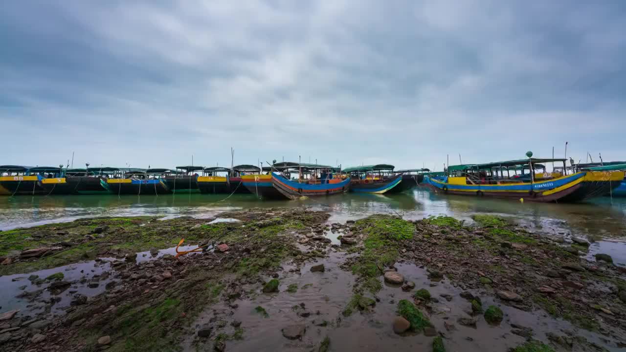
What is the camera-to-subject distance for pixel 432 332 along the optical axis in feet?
9.43

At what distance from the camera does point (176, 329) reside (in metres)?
2.93

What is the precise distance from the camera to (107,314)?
126 inches

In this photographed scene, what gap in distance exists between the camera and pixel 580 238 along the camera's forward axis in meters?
7.42

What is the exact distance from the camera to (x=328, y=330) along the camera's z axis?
116 inches

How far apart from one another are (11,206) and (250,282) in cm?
2551

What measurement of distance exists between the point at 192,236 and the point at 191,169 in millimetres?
31704

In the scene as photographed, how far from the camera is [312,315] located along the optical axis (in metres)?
3.31

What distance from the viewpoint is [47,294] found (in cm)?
385

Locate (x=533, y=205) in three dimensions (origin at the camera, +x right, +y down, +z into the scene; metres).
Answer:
(15.95, 2.14, 16.41)

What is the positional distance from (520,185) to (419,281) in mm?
21940

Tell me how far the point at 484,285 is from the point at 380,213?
8874mm

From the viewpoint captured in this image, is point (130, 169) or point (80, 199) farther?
point (130, 169)

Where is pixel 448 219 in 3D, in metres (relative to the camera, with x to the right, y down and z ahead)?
(6.15, 1.98, 10.27)

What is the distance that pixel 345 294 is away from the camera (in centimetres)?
387

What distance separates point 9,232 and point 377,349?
12223 millimetres

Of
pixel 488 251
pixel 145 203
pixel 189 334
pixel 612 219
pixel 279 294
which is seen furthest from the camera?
pixel 145 203

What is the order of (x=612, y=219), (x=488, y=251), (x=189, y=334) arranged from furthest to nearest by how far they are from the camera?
(x=612, y=219)
(x=488, y=251)
(x=189, y=334)

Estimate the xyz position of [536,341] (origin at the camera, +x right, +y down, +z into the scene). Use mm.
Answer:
(2650, 1965, 2689)

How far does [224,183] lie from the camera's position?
30469mm

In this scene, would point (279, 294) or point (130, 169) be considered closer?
point (279, 294)

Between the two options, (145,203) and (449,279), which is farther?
(145,203)

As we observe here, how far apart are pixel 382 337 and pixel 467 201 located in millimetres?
20875
